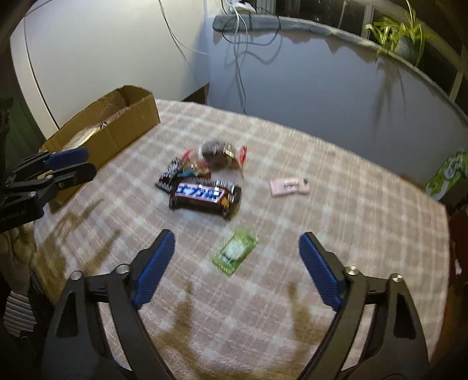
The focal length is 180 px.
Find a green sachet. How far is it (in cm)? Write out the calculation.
Location: (235, 251)
Endpoints: (225, 243), (244, 259)
Size in pixels = sqrt((244 - 225)^2 + (259 - 243)^2) = 25 px
Actual size ≈ 2.5 cm
Depth = focal length * actual size / size in pixels = 180 * 2.5 / 25 = 18.0 cm
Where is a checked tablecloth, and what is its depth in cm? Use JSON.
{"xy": [336, 234], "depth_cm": 17.8}
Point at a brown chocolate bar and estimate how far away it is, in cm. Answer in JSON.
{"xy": [205, 197], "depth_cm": 19.0}
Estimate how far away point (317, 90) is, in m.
0.537
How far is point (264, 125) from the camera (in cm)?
29.6
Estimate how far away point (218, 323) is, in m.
0.127
